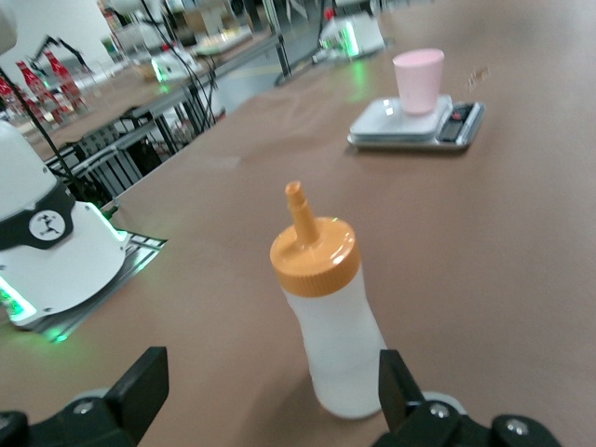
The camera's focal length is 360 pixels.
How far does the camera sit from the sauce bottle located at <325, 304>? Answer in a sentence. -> That's 21.3 cm.
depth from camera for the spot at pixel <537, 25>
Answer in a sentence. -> It's about 91.8 cm away.
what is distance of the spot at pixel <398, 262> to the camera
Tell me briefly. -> About 40.1 cm from the camera.
